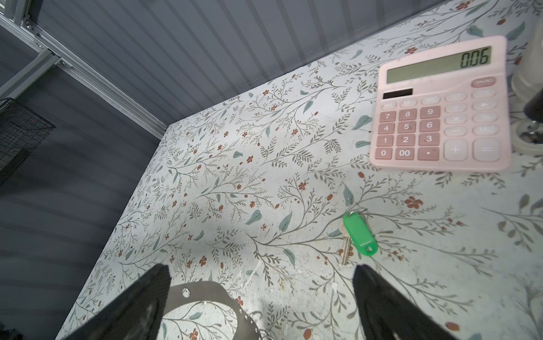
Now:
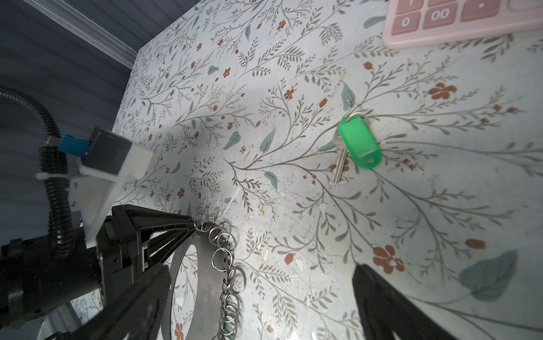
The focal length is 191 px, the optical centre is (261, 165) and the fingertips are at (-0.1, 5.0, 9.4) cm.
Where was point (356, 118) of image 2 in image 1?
[355, 213]
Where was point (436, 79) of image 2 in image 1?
[408, 193]
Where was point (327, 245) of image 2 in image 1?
[340, 322]
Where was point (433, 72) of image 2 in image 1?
[406, 188]
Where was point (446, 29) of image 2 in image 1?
[410, 162]
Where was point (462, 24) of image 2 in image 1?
[419, 161]
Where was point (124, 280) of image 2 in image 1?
out of view
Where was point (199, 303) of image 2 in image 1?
out of view
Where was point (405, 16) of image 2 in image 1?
[383, 149]
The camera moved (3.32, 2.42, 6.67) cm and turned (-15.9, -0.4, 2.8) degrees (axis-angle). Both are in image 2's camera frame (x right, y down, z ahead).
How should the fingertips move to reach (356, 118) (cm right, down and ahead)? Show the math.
Same point in image 1: (355, 213)
Lens distortion: small, but non-square pixels can throw off triangulation
Depth: about 17.0 cm
Right of the camera: about 8.5 cm
Down from the camera: about -4.0 cm
Offset = (right, down, depth) - fingertips = (8.5, -4.0, 17.0) - (-0.1, 5.0, 9.4) = (8.6, -9.0, 7.6) cm
Between the fingers? no
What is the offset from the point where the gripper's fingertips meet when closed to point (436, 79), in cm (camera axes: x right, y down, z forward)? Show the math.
Same point in image 1: (408, 193)
Lens distortion: small, but non-square pixels can throw off triangulation
Depth: about 15.0 cm
Right of the camera: about 13.8 cm
Down from the camera: about -6.4 cm
Offset = (right, down, depth) - fingertips = (13.8, -6.4, 15.0) - (-0.1, 5.0, 9.4) = (13.9, -11.4, 5.6) cm
Between the fingers? no
